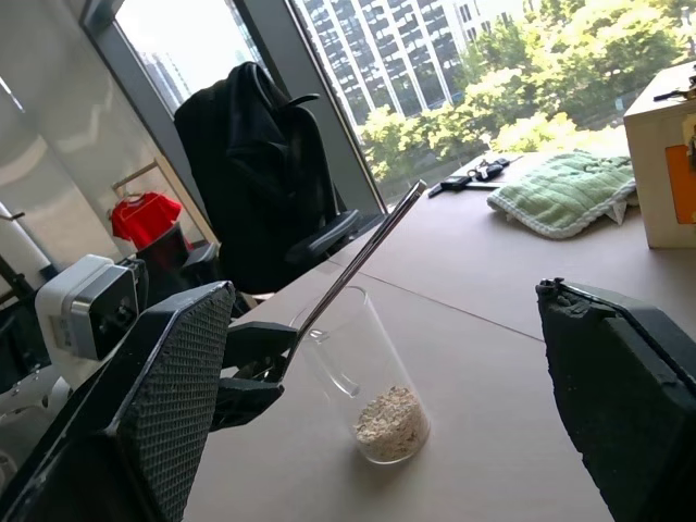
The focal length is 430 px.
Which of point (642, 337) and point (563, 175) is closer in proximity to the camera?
point (642, 337)

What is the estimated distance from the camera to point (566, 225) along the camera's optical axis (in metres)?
0.474

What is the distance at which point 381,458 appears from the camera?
1.037 ft

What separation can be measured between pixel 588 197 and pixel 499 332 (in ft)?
0.697

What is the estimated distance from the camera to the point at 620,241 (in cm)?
41.9

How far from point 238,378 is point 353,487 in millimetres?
133

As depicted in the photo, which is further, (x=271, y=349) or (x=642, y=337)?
(x=271, y=349)

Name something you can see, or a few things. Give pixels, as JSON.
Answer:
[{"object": "glass mug", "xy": [364, 375]}]

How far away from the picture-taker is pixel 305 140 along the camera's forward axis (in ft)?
3.024

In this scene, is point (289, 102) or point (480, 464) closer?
point (480, 464)

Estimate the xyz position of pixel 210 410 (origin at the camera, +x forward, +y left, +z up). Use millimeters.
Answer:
(84, 26, -28)

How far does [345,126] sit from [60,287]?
0.940m

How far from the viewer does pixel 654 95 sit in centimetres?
36.2

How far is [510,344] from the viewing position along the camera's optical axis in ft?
1.178

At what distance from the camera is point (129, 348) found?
0.222ft

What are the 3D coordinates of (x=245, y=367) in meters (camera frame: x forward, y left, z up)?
(0.262, 0.059, -0.060)

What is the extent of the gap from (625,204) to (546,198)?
0.271 feet

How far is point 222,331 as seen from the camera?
0.094m
